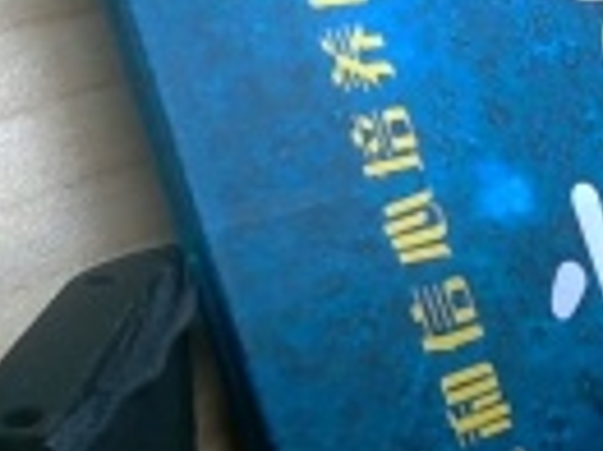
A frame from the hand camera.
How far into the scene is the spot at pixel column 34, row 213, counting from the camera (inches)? 4.3in
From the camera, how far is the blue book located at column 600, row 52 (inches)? 4.5in
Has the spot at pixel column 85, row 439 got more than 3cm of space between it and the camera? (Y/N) Y
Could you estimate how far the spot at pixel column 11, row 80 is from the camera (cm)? 11.1cm
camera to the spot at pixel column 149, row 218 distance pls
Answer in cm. 11.1cm
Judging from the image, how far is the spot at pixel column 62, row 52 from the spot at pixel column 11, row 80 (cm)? 0.7cm
